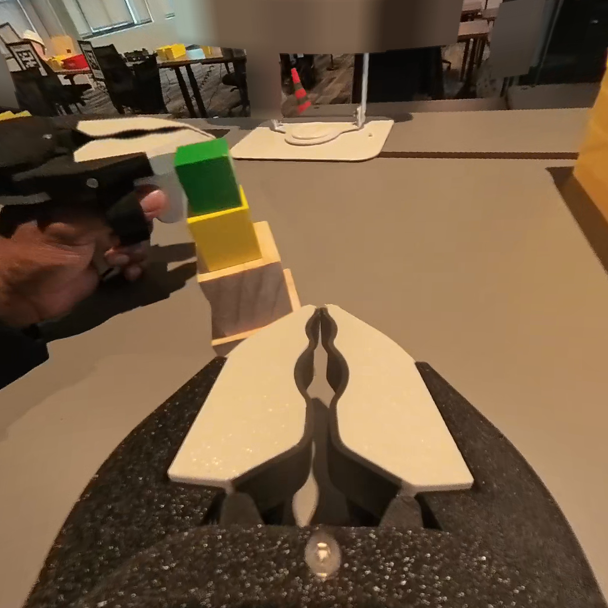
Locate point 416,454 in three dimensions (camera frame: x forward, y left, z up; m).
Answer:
(0.064, -0.024, -0.031)

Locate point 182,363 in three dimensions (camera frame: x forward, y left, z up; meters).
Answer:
(0.230, 0.085, -0.042)

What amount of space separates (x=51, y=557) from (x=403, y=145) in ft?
1.668

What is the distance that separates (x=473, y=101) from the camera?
6.493 ft

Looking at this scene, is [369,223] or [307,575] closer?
[307,575]

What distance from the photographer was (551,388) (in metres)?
0.175

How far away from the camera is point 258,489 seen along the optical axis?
0.065m

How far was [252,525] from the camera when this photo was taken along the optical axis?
5.0 cm

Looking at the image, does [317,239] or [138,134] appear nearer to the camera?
[138,134]

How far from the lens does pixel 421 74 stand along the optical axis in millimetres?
2727

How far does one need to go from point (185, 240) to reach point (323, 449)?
26.7 centimetres

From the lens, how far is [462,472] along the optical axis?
6.0cm

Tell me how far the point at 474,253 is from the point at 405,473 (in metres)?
0.257

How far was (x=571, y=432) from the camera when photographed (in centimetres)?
15.6

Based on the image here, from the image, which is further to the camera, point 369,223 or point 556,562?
point 369,223

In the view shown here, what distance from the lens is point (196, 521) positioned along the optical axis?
5.4 cm

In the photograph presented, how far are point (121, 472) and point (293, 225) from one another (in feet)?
0.990
